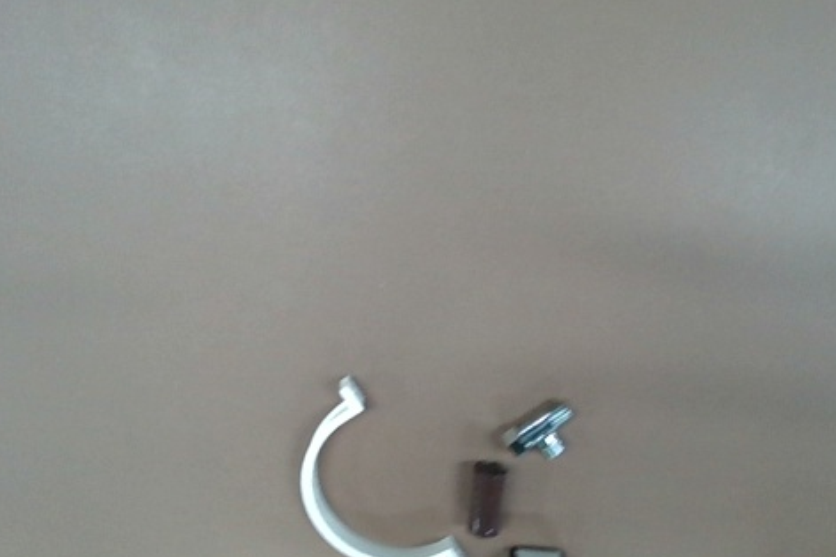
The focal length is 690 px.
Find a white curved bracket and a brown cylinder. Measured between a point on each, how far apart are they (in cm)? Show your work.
White curved bracket: at (373, 554), depth: about 61.2 cm
Brown cylinder: at (487, 492), depth: about 58.9 cm
Difference across the image: about 11.7 cm
Depth difference = 61.2 - 58.9 = 2.3 cm
Straight-line distance = sqrt(difference across the image^2 + depth difference^2) = sqrt(11.7^2 + 2.3^2) = 11.9 cm
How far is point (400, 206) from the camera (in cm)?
54.4
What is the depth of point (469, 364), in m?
0.582
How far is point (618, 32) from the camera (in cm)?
51.2
